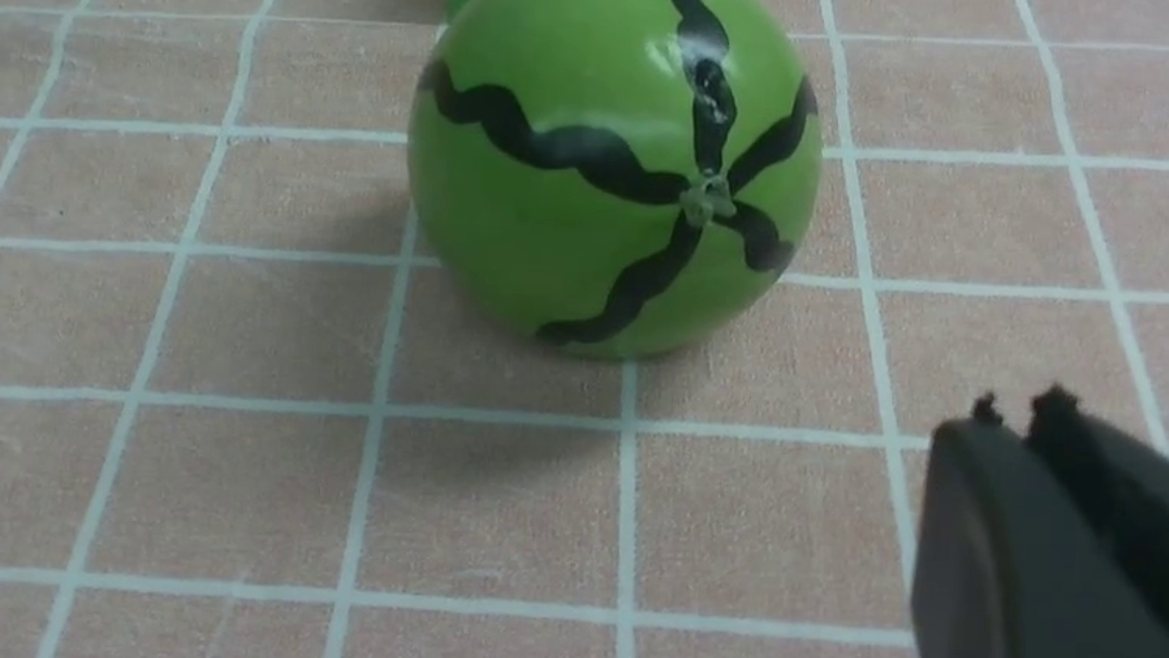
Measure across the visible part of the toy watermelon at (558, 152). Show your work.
Real size ≈ 7.5 cm
Edge pixels: (409, 152), (820, 152)
Apparent size = 820 - 409 = 411 px
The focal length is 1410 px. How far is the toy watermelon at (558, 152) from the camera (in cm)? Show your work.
Depth = focal length · real size / apparent size = 1410 · 7.5 / 411 = 25.7 cm
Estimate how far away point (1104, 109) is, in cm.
33.6
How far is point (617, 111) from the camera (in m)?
0.234
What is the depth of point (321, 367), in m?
0.289
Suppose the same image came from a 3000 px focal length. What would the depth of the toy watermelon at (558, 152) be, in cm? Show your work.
Depth = focal length · real size / apparent size = 3000 · 7.5 / 411 = 54.7 cm
